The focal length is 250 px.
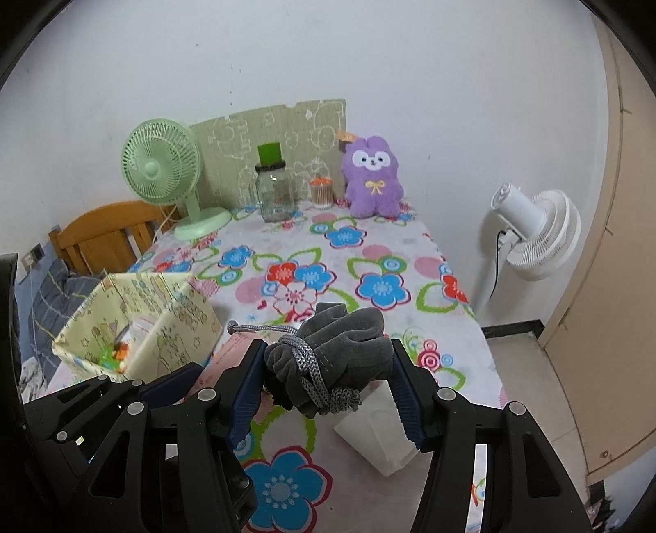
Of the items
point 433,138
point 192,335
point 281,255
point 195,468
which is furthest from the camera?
point 433,138

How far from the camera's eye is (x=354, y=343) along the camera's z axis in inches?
3.94

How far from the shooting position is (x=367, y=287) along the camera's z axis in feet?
1.236

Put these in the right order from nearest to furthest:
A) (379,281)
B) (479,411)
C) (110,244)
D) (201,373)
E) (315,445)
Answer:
(479,411)
(201,373)
(315,445)
(379,281)
(110,244)

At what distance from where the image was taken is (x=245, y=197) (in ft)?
2.316

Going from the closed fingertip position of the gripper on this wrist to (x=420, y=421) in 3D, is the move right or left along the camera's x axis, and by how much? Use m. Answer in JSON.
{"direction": "right", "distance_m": 0.029}

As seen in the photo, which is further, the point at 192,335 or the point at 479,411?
the point at 192,335

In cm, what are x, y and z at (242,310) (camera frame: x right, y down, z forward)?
(-12.3, 4.4, 35.5)

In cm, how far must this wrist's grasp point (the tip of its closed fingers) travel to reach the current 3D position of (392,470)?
14.0

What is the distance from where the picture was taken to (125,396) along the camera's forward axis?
9.7 cm

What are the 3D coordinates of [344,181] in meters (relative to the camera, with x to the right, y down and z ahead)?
(0.050, -0.281, 0.670)

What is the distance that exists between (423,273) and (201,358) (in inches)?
13.72

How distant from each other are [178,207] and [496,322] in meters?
1.443

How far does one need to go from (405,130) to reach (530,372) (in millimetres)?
1218

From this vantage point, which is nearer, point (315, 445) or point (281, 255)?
point (315, 445)

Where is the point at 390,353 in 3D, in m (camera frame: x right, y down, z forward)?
(0.027, 0.031, 0.101)

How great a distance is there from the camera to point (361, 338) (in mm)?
104

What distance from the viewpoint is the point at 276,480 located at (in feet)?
0.565

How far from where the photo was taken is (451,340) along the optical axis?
281mm

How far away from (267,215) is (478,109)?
2.184 feet

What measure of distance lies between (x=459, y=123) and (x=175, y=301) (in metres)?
0.765

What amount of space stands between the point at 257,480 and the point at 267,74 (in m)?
0.791

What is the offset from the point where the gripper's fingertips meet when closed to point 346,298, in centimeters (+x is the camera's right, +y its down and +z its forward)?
(2.7, -1.2, 23.1)

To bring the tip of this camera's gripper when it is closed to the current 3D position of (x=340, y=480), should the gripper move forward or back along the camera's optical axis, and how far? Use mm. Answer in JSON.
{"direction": "forward", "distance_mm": 41}

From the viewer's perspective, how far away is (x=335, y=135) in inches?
23.29

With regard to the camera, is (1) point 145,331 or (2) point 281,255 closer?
(1) point 145,331

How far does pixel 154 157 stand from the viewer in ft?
1.309
